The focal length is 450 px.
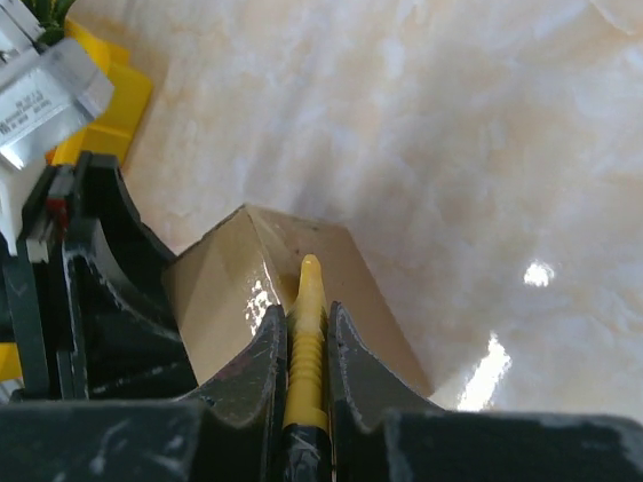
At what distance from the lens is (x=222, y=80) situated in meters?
0.352

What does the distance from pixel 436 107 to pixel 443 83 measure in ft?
0.044

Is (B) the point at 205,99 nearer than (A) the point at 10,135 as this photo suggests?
No

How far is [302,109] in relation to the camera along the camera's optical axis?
1.009 ft

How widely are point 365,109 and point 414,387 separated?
0.167m

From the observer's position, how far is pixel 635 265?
0.656 feet

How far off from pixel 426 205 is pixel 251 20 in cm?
20.0

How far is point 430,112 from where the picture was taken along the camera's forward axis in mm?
257

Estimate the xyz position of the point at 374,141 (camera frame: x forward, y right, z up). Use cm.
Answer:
(27.6, 3.3, 6.1)

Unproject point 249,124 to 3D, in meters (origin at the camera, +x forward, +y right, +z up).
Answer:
(0.334, -0.053, 0.086)

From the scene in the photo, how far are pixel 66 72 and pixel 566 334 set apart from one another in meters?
0.238

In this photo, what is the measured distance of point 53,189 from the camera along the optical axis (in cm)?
19.4

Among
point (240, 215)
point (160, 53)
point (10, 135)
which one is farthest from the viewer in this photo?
point (160, 53)

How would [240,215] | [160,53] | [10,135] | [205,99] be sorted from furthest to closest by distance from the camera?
[160,53], [205,99], [240,215], [10,135]

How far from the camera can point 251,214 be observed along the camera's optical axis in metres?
0.197

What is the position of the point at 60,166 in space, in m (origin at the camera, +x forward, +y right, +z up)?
(0.219, -0.127, 0.036)

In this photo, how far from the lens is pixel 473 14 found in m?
0.246

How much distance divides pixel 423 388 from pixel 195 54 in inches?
12.22

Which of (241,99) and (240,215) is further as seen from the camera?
(241,99)

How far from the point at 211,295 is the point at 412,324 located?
0.119 meters

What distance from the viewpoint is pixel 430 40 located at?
0.259m

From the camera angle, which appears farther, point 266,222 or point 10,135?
point 266,222

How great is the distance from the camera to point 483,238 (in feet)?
0.780
